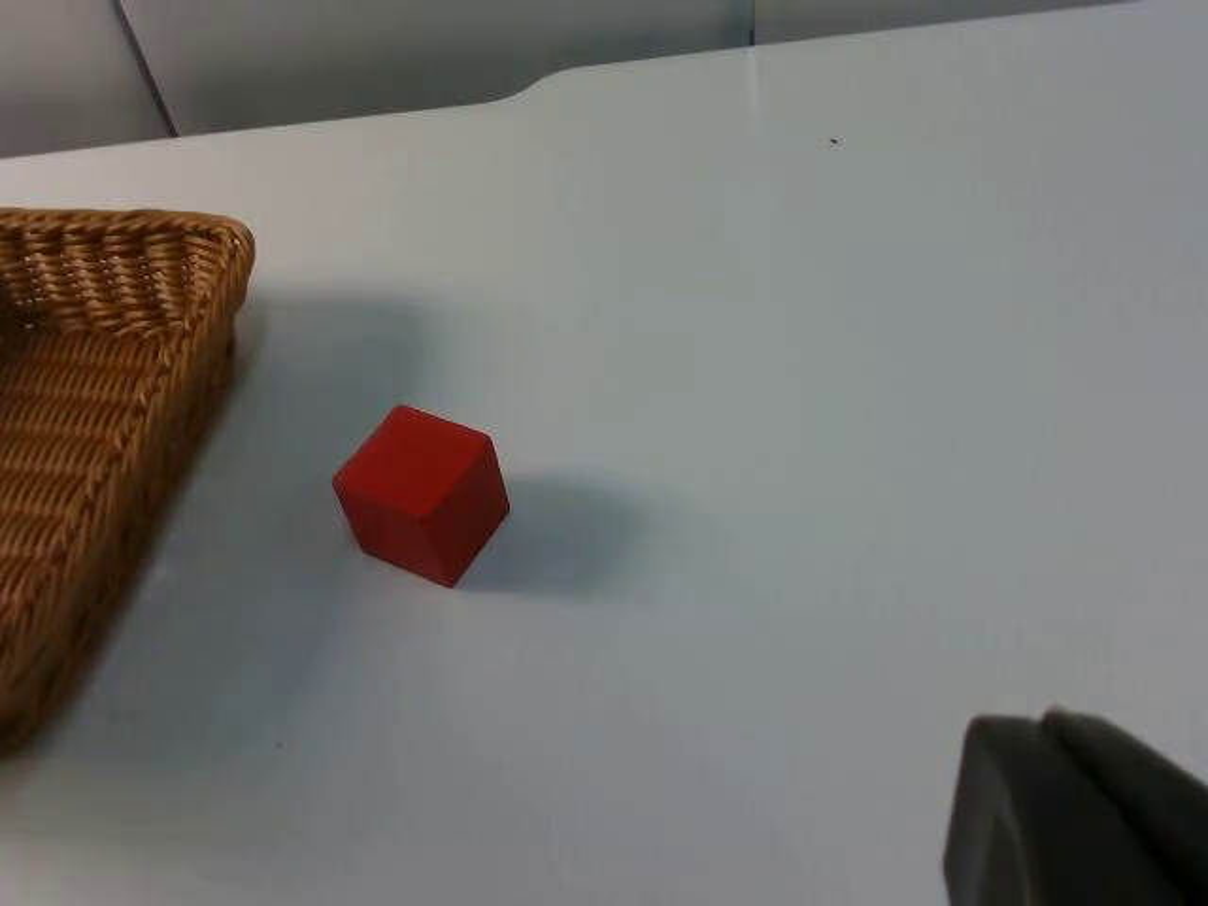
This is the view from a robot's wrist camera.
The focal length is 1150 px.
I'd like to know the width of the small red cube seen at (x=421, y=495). roughly 6.7 centimetres
